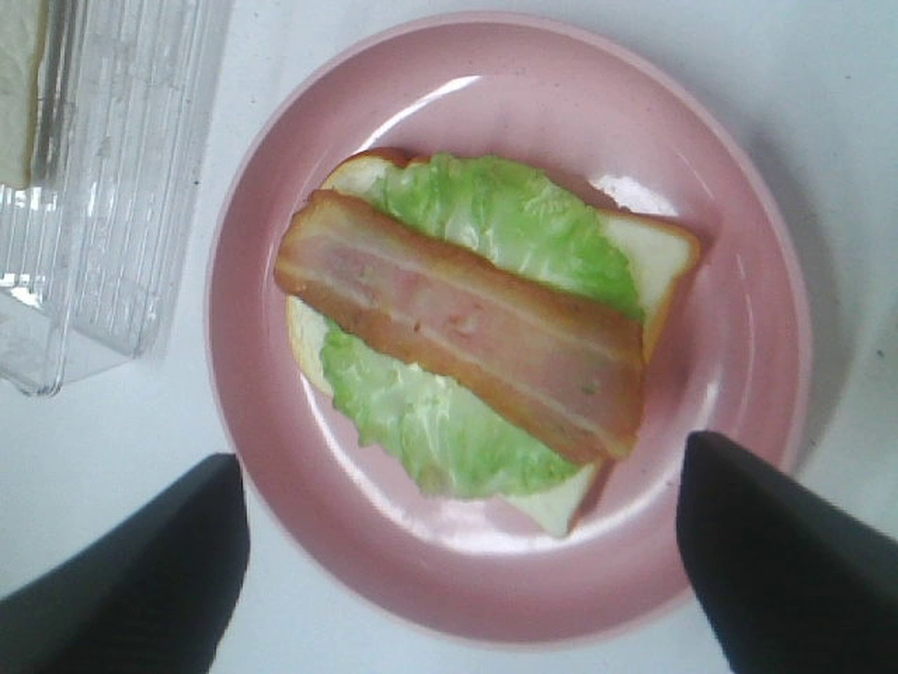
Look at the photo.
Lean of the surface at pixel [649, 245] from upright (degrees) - 68 deg
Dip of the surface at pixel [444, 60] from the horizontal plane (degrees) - 53 deg
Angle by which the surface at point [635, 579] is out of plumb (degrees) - 29 deg
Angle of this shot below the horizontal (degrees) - 64 deg
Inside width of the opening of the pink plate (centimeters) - 19.7 centimeters
